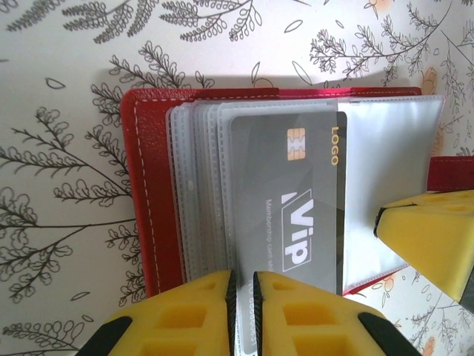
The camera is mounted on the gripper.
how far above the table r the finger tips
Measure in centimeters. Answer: I'd estimate 1.9 centimeters.
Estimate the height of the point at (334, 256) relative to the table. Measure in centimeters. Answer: Its height is 1.6 centimeters.
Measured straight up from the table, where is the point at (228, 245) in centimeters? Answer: Its height is 1.6 centimeters.
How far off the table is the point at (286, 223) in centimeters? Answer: It's 1.8 centimeters up.
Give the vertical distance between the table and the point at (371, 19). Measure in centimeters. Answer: Its height is 0.0 centimeters.
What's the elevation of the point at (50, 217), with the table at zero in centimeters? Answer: It's 0.0 centimeters up.
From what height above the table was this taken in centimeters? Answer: It's 9.2 centimeters up.
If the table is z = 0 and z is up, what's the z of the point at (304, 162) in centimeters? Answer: It's 1.9 centimeters up.
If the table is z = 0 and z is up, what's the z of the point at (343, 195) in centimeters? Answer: It's 1.7 centimeters up.
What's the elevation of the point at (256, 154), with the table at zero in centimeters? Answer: It's 1.9 centimeters up.
